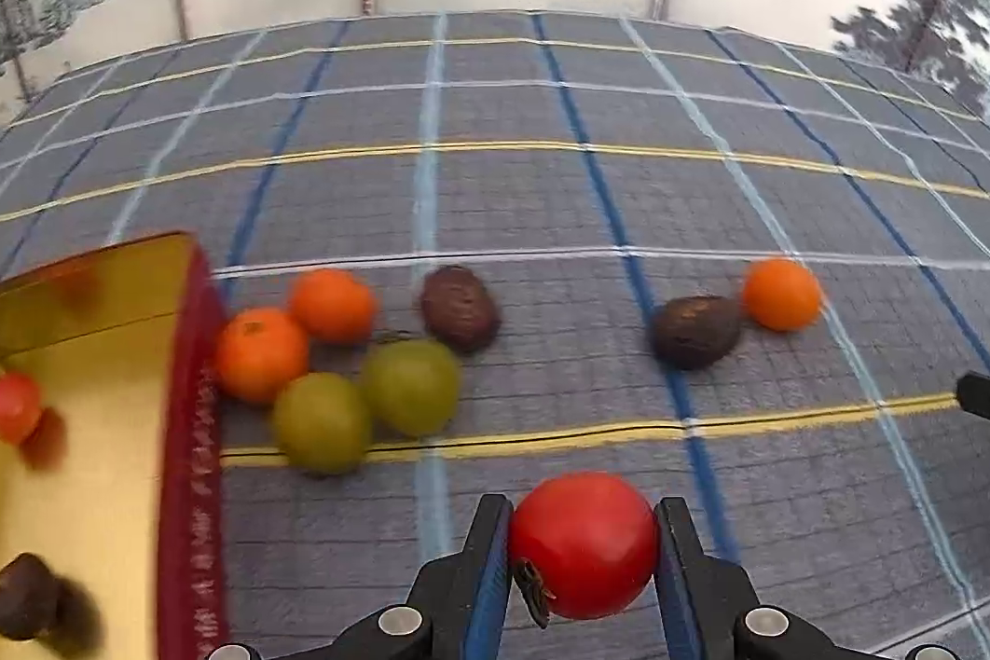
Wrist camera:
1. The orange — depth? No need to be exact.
255 millimetres
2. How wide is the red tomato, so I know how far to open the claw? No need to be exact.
26 millimetres
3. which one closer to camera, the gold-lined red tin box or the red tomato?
The red tomato
